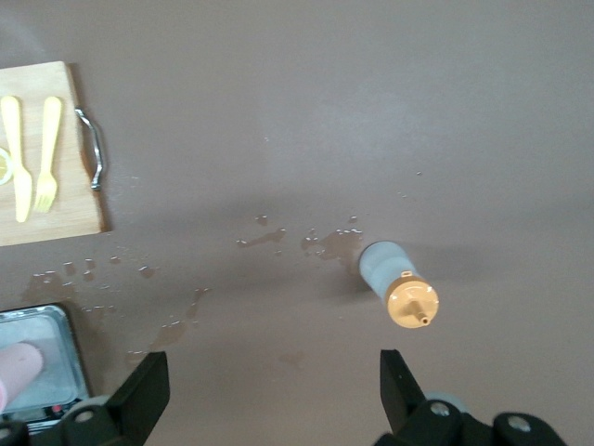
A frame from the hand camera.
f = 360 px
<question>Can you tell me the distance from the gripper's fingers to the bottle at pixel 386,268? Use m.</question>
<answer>0.294m, roughly.</answer>
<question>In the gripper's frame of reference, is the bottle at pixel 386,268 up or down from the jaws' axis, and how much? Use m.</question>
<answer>It's 0.025m down in the gripper's frame.</answer>
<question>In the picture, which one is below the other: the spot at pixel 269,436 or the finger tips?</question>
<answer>In the picture, the spot at pixel 269,436 is below the finger tips.</answer>
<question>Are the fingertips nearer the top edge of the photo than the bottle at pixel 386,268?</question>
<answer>No.</answer>
